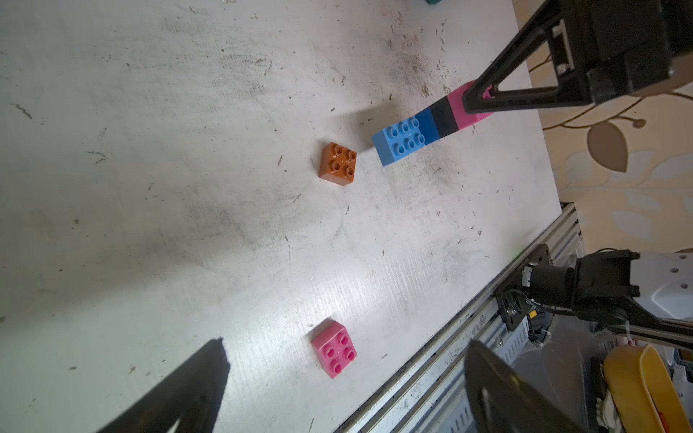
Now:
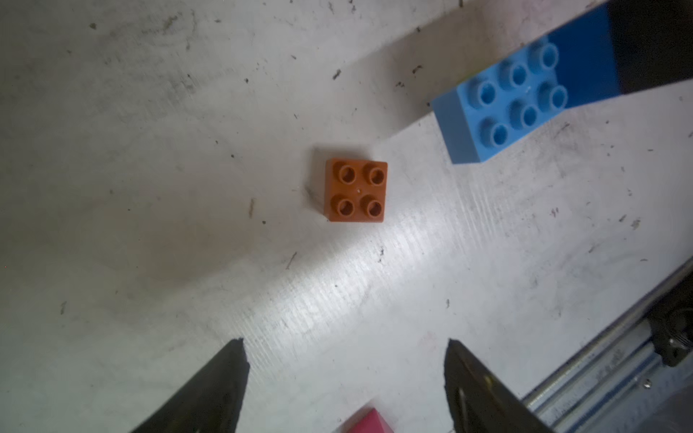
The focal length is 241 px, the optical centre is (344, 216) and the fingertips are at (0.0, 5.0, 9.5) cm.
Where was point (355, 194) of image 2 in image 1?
[340, 162]
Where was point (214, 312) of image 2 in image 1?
[245, 218]
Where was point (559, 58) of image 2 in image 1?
[419, 124]
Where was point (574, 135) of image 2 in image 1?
[443, 174]
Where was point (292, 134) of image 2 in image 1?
[308, 129]
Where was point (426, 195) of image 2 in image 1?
[372, 182]
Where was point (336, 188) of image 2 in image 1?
[332, 156]
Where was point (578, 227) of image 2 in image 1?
[451, 226]
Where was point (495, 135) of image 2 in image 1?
[399, 149]
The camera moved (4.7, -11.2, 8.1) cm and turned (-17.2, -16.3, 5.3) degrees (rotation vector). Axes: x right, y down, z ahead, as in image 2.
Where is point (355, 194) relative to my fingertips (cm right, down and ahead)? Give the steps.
In image 1: (340, 162)
Lens distortion: small
With the camera's turn undone = (340, 162) rotated by (17.2, 16.3, -5.3) degrees = (405, 71)
Shift in y = 71 - 194 = -123 px
Pixels from centre = 71 - 216 = -145 px
Depth = (focal length × move down - pixels from centre × move ahead) / shift = (241 × (-11.2) - (-145) × 8.1) / (-123) = (-2699.2 - (-1174.5)) / (-123) = -1524.7 / (-123) = 12.4 cm
Right of the camera = (x - centre x) × depth / focal length = (355 - 344) × 12.4 / 241 = 0.6 cm
Down from the camera = (y - centre y) × depth / focal length = (194 - 216) × 12.4 / 241 = -1.1 cm
Offset = (right, down, depth) - fingertips = (0.6, -1.1, 12.4) - (0.0, 5.0, 9.5) = (0.6, -6.1, 2.9) cm
Between the fingers? no
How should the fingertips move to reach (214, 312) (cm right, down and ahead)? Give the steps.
In image 1: (245, 218)
Lens distortion: small
With the camera's turn undone = (245, 218) rotated by (17.2, 16.3, -5.3) degrees = (314, 152)
Shift in y = 152 - 312 = -160 px
Pixels from centre = 152 - 216 = -64 px
Depth = (focal length × move down - pixels from centre × move ahead) / shift = (241 × (-11.2) - (-64) × 8.1) / (-160) = (-2699.2 - (-518.4)) / (-160) = -2180.8 / (-160) = 13.6 cm
Right of the camera ≈ -7.4 cm
Down from the camera ≈ 5.1 cm
Offset = (right, down, depth) - fingertips = (-7.4, 5.1, 13.6) - (0.0, 5.0, 9.5) = (-7.4, 0.1, 4.1) cm
Between the fingers? no
